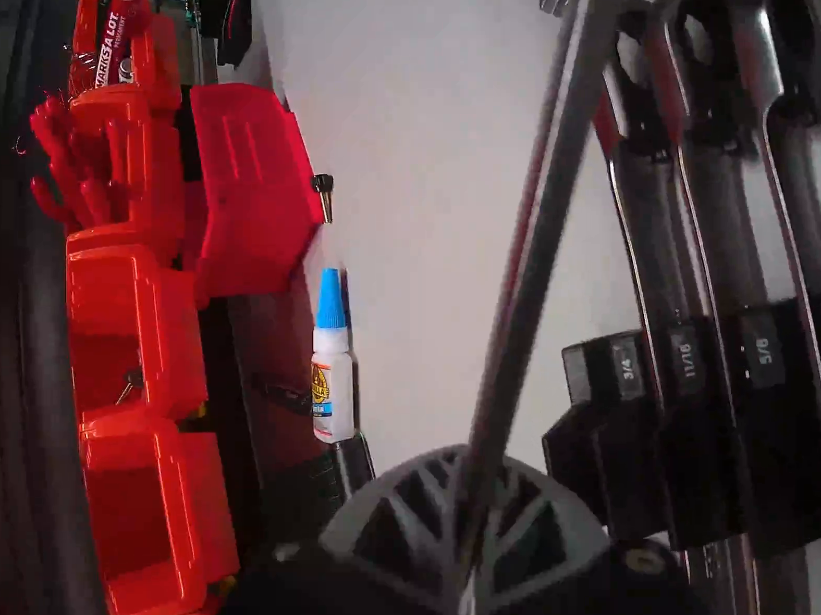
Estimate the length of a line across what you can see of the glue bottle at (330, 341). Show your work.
Real size ≈ 10.8 cm
Edges: (328, 267), (334, 442)
Apparent size = √((334 - 328)² + (442 - 267)²) = 175 px
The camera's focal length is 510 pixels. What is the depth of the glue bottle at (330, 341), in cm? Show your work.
Depth = focal length · real size / apparent size = 510 · 10.8 / 175 = 31.5 cm
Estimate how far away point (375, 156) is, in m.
0.282
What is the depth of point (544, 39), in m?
0.181
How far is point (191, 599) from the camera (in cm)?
24.1
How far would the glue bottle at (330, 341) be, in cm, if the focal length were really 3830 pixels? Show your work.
Depth = focal length · real size / apparent size = 3830 · 10.8 / 175 = 236.4 cm
